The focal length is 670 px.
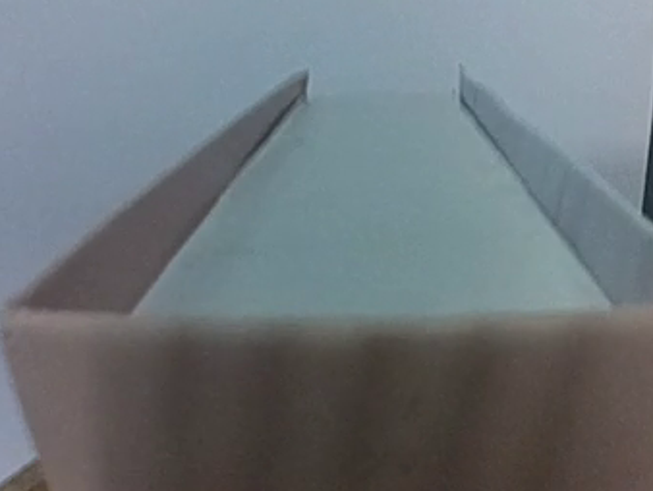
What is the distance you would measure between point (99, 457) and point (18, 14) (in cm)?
55.0

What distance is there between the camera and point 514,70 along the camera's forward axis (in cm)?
40.8

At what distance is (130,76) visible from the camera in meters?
0.477

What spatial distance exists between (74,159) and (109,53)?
3.49 inches

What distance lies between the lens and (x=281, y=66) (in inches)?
17.58

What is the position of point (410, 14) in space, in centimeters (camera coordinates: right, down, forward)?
(5.4, -15.2, 41.8)

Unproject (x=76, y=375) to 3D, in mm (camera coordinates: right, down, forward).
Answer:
(-17, 9, 43)

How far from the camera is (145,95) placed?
477 mm

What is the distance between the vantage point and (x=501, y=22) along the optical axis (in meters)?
0.404

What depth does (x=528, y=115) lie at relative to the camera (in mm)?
413

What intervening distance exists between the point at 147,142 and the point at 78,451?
462mm

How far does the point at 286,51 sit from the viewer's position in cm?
44.3

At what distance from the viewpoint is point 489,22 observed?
1.332 ft

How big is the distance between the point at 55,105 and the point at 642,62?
1.439ft

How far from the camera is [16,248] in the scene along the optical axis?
0.535 meters

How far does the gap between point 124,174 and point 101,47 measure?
101mm

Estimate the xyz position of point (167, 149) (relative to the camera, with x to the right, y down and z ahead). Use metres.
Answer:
(-0.119, -0.070, 0.480)

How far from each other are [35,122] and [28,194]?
6.0 cm
